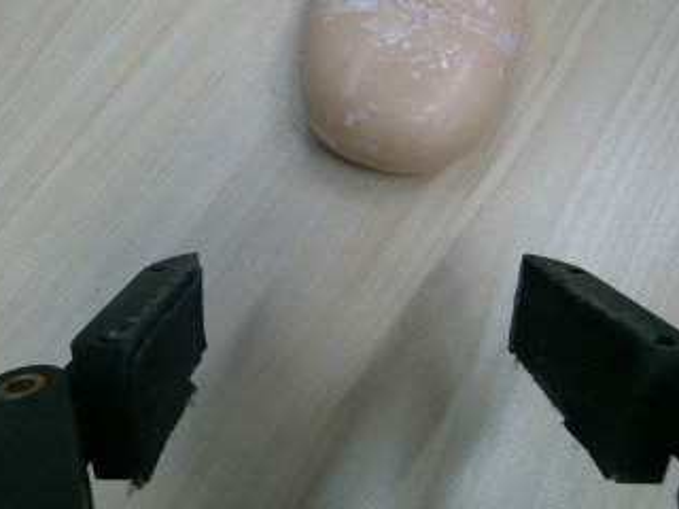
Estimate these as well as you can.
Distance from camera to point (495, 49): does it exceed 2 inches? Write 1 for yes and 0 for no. 1
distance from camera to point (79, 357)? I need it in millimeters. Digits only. 62
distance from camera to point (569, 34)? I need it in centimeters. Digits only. 15
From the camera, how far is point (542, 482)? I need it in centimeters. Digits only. 12
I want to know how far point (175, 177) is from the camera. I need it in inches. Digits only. 5
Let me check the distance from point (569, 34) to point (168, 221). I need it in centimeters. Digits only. 14
